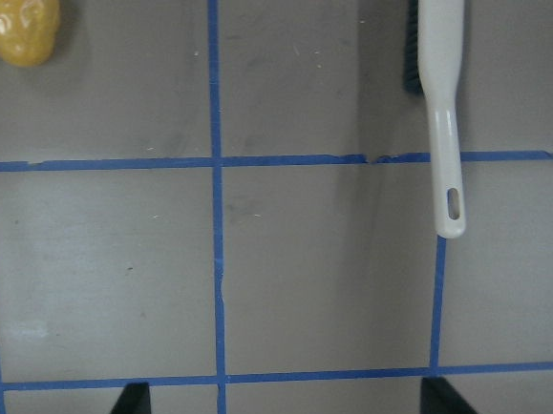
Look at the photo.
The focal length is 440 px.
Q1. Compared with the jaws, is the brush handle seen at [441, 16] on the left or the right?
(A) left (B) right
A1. B

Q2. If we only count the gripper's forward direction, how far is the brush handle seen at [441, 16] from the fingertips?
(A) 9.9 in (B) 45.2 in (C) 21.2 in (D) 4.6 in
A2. A

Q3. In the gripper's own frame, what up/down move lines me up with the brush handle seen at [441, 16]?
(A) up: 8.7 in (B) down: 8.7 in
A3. A

